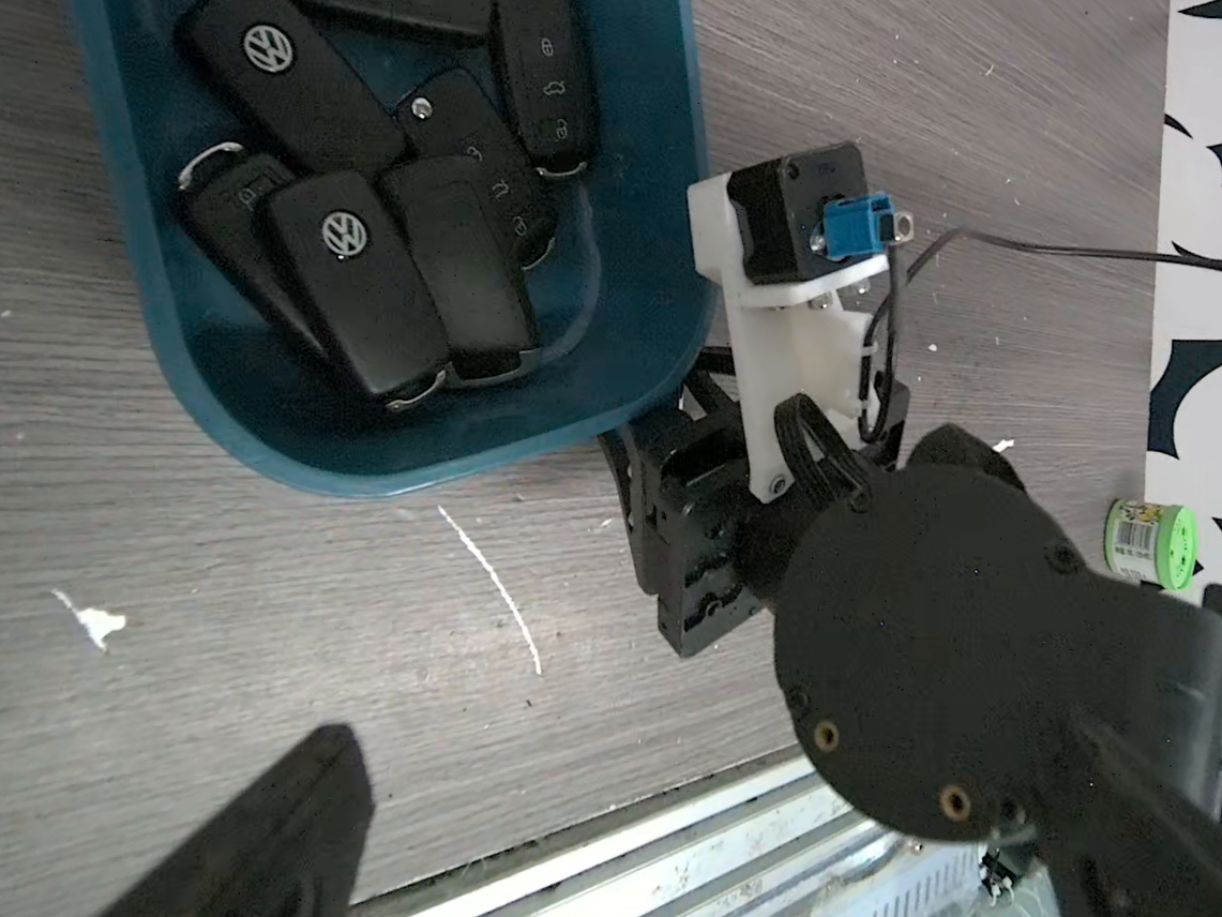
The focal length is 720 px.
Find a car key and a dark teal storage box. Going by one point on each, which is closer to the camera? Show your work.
Car key: at (250, 38), depth ≈ 20.0 cm
Dark teal storage box: at (621, 296), depth ≈ 28.4 cm
Depths: 20.0 < 28.4
Answer: car key
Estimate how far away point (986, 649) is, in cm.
11.3
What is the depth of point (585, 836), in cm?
30.9
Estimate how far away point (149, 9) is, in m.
0.199
